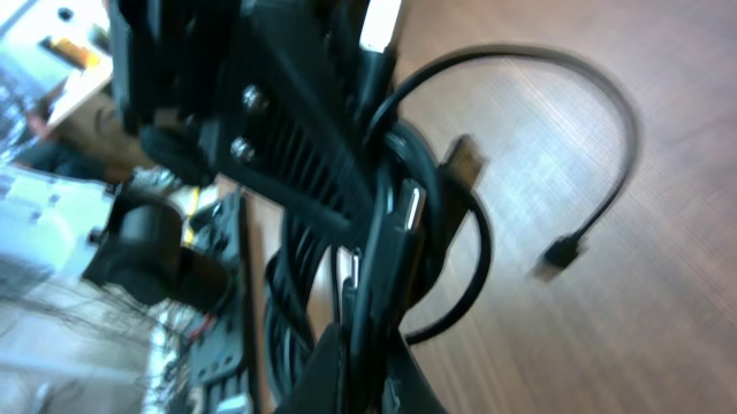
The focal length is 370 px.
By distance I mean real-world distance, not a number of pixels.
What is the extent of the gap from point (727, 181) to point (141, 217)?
1.462 feet

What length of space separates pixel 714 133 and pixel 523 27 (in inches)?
8.78

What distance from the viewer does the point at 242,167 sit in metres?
0.125

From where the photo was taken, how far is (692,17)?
32.4 centimetres

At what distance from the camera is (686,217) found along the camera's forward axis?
25.4cm

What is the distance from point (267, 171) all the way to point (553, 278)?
240mm

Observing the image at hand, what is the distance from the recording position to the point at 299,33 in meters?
0.097

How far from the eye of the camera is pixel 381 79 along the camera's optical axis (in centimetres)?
10.0

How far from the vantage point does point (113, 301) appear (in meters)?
0.323

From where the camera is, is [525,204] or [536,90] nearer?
[525,204]

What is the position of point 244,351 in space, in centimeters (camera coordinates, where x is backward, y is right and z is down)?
(-35.8, -11.6, 14.0)

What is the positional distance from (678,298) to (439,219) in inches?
9.40

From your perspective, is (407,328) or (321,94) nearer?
(321,94)

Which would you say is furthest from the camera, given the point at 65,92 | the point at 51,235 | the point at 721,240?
the point at 65,92

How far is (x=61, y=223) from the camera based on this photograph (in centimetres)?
27.3

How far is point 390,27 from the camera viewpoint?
0.099 metres

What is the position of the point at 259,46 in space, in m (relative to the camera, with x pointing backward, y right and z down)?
(-0.099, -0.028, -0.042)

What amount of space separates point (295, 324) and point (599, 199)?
26.1cm

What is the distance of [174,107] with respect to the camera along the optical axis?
124 mm

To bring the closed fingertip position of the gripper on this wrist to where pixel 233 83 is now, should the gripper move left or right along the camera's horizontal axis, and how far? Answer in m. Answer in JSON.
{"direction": "left", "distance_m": 0.039}

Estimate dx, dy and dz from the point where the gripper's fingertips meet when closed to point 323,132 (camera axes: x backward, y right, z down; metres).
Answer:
(-0.005, -0.011, -0.054)

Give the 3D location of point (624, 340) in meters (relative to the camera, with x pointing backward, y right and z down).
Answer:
(-0.238, 0.167, 0.087)

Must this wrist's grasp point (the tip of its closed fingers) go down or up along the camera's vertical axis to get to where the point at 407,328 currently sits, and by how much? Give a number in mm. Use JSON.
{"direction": "down", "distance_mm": 68}

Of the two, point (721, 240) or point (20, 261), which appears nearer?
point (721, 240)

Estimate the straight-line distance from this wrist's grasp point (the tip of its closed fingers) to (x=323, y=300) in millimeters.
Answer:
284

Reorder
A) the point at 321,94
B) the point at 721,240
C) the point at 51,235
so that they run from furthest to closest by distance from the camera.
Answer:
1. the point at 51,235
2. the point at 721,240
3. the point at 321,94

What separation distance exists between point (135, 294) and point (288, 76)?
29.7cm
